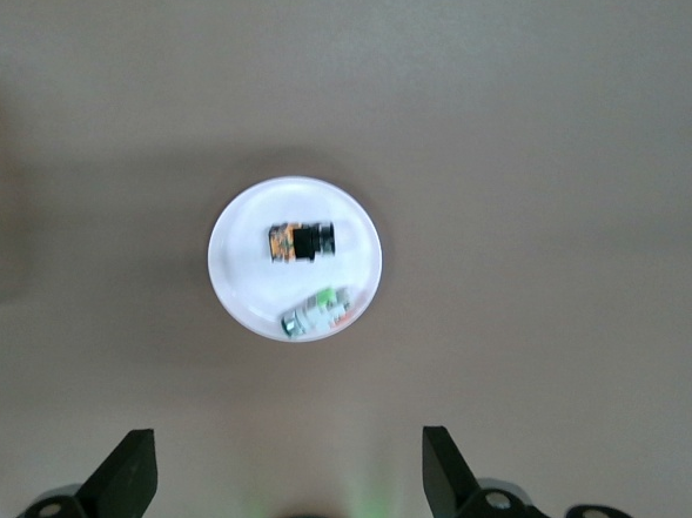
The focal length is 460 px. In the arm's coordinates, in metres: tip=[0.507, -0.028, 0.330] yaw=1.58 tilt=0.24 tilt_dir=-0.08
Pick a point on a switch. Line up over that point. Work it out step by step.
Switch: at (301, 241)
Going straight down, the gripper lands at: (311, 214)
Error right in the image ≈ -0.011 m
Error up in the image ≈ -0.024 m
Image right, in the arm's axes = (cos(yaw), sin(yaw)) = (cos(1.58), sin(1.58)) = (-0.009, 1.000)
Image up, in the arm's axes = (-sin(yaw), cos(yaw)) = (-1.000, -0.009)
Move = error right × image right + error up × image up = -0.011 × (-0.009, 1.000) + (-0.024) × (-1.000, -0.009) = (0.024, -0.011) m
Goal = tip + move = (0.507, -0.028) + (0.024, -0.011) = (0.531, -0.039) m
Length of the move = √(0.024² + (-0.011)²) = 0.026 m
Lined up before the move (within 0.02 m)? 0.026 ≥ 0.02, so no
